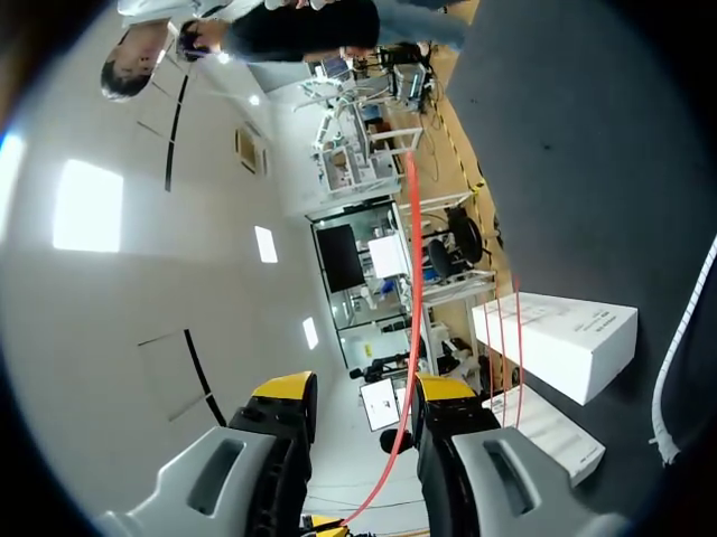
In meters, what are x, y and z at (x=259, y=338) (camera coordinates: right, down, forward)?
(-1.365, 0.847, 2.790)

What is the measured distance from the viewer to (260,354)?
269.1 cm

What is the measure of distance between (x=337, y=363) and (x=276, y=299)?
10.350ft

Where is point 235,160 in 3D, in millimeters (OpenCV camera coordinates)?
(-1927, -1699, 2879)

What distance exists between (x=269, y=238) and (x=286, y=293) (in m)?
1.019

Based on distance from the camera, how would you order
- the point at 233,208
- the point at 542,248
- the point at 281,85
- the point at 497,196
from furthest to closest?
1. the point at 281,85
2. the point at 233,208
3. the point at 497,196
4. the point at 542,248

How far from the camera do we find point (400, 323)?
530.3 centimetres

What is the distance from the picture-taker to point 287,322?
3.795 m

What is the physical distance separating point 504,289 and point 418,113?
223.8 cm

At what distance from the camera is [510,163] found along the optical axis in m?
0.311

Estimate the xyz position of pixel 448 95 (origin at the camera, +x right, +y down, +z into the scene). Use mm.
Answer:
(193, -407, 401)

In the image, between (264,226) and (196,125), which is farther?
(264,226)

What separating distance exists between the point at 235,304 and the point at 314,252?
3.672 metres

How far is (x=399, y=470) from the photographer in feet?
7.024

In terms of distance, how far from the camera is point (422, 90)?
1.802m

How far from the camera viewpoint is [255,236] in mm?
3327

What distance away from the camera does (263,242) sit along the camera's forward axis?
140.94 inches

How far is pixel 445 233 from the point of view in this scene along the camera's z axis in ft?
7.740

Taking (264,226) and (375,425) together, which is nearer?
(375,425)

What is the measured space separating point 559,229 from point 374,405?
2502 millimetres

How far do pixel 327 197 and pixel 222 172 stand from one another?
2.466m

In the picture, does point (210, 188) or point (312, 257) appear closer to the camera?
point (210, 188)

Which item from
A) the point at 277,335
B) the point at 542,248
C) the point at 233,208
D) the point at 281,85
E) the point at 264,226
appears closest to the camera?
the point at 542,248
